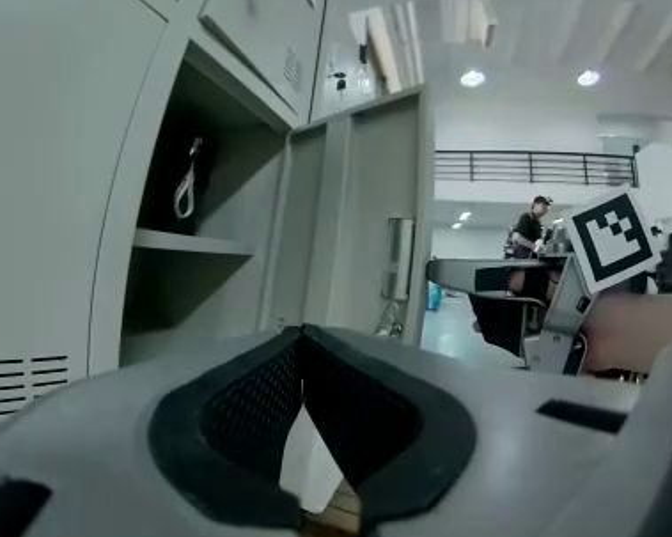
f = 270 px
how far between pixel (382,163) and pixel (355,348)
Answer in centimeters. About 25.3 centimeters.
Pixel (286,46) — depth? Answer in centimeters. Around 33.0 centimeters.
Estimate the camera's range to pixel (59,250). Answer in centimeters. 13.6 centimeters, roughly.
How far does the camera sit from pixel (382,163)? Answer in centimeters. I'd say 30.0 centimeters.
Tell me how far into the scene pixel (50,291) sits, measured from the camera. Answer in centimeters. It's roughly 13.5 centimeters from the lens.
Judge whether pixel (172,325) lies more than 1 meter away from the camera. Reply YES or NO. NO
